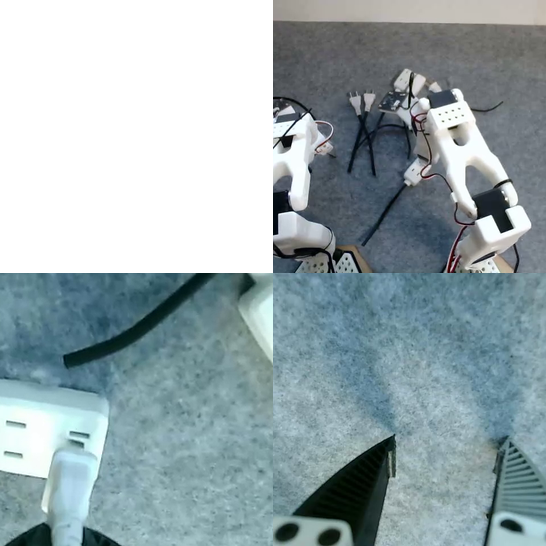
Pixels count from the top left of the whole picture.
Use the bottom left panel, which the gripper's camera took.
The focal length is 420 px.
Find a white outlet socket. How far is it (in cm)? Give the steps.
Pixel: (23, 425)
Endpoints: (19, 474), (32, 384)
Size in the image = sqrt((32 - 19)^2 + (474 - 384)^2) = 91 px
True size ≈ 3.4 cm
Distance from the camera = focal length * true size / size in the image = 420 * 3.4 / 91 = 15.7 cm
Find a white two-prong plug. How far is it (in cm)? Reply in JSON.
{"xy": [70, 487], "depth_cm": 12.8}
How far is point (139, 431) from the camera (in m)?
0.162
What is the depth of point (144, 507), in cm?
17.9
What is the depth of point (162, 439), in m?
0.163
